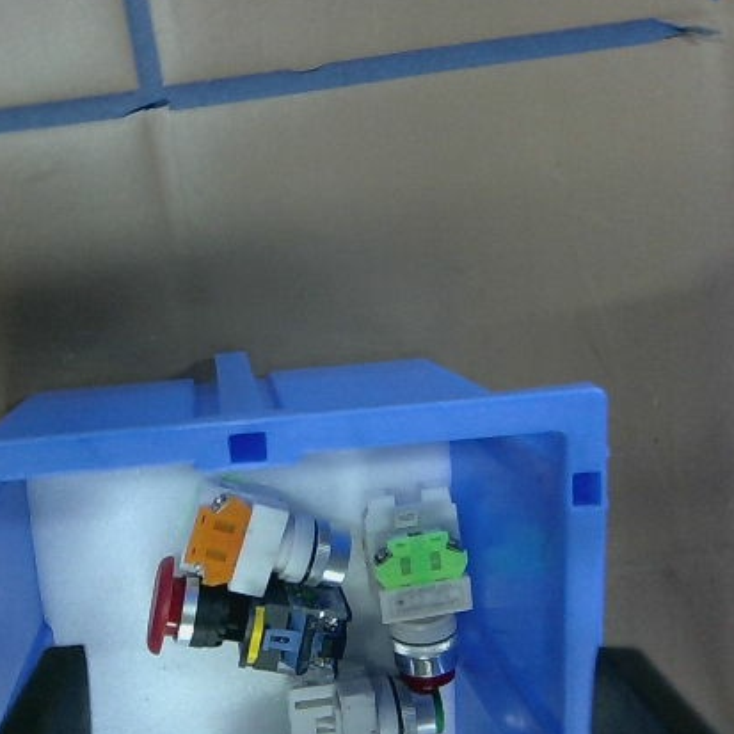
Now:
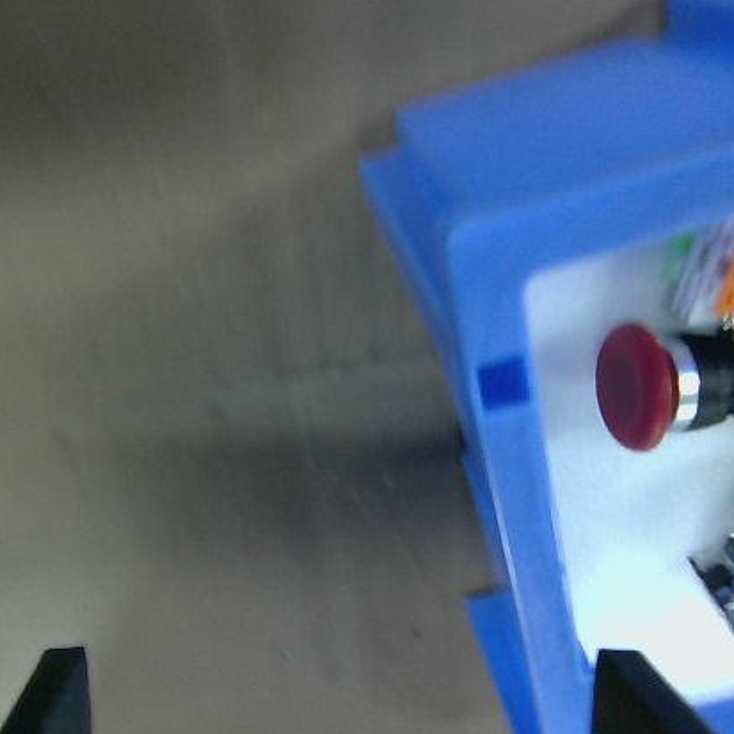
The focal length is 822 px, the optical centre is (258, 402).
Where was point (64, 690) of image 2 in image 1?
on the gripper
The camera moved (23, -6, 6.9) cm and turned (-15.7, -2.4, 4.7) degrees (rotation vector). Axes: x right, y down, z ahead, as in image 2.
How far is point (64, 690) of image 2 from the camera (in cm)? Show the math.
Match in image 1: it moves with the camera, so can't triangulate
Depth ≈ 12.7 cm
